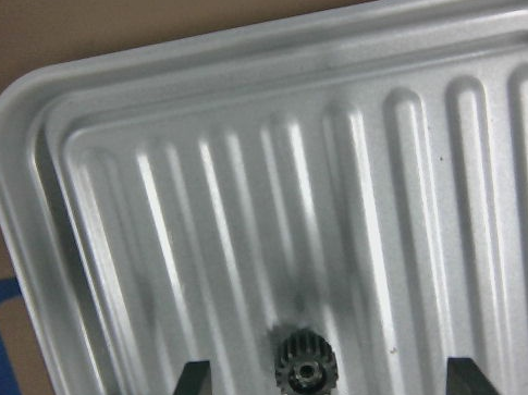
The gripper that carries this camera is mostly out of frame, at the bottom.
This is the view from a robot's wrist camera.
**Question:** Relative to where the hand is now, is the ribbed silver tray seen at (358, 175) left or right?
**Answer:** Right

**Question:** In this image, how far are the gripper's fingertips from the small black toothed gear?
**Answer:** 0.012 m

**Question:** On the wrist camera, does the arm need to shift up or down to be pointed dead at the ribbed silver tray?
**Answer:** Up

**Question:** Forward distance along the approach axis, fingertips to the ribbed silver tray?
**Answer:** 0.015 m

